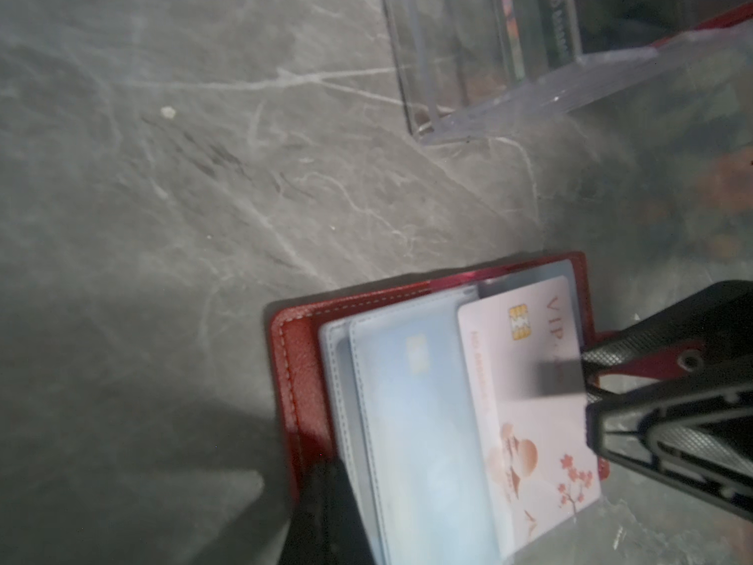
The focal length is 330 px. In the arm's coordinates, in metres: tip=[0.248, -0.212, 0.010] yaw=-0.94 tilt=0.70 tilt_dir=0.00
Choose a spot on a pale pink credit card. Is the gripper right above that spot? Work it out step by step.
Pale pink credit card: at (518, 327)
Spot straight below the gripper: (317, 471)
Gap right in the picture ~ 0.082 m
Gap up in the picture ~ 0.038 m
Picture right, in the arm's axes = (cos(yaw), sin(yaw)) = (cos(-0.94), sin(-0.94)) = (0.590, -0.808)
Picture up, in the arm's axes = (-sin(yaw), cos(yaw)) = (0.808, 0.590)
Move = gap right * picture right + gap up * picture up = 0.082 * (0.590, -0.808) + 0.038 * (0.808, 0.590) = (0.079, -0.044) m
New position = tip + move = (0.248, -0.212) + (0.079, -0.044) = (0.327, -0.256) m
Length of the move = sqrt(0.079**2 + (-0.044)**2) = 0.090 m
Lined up (within 0.02 m)? 0.090 >= 0.02, so no
